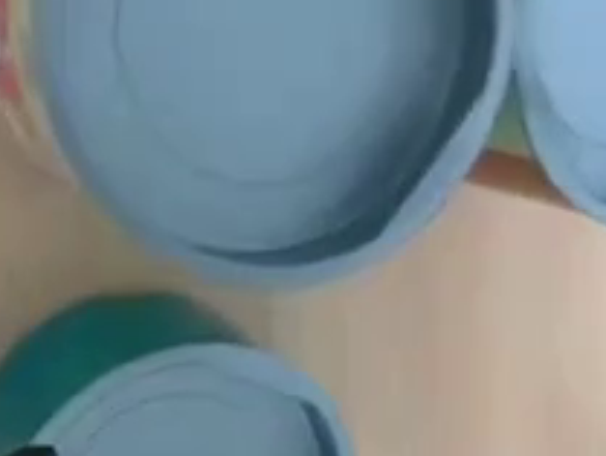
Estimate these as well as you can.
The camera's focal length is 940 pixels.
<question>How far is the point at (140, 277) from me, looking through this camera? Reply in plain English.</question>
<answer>Relative to the camera, the point at (140, 277) sits at a depth of 178 mm.</answer>
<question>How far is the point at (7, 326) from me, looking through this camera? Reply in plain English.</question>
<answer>Relative to the camera, the point at (7, 326) sits at a depth of 168 mm.</answer>
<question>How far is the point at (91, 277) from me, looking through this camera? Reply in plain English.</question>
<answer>Relative to the camera, the point at (91, 277) sits at a depth of 173 mm.</answer>
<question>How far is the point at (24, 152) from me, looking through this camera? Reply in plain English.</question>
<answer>Relative to the camera, the point at (24, 152) sits at a depth of 162 mm.</answer>
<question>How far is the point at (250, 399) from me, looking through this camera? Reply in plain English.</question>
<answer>Relative to the camera, the point at (250, 399) sits at a depth of 159 mm.</answer>
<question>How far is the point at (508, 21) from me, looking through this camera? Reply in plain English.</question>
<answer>Relative to the camera, the point at (508, 21) sits at a depth of 129 mm.</answer>
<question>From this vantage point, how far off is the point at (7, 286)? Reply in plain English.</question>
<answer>The image puts the point at (7, 286) at a depth of 166 mm.</answer>
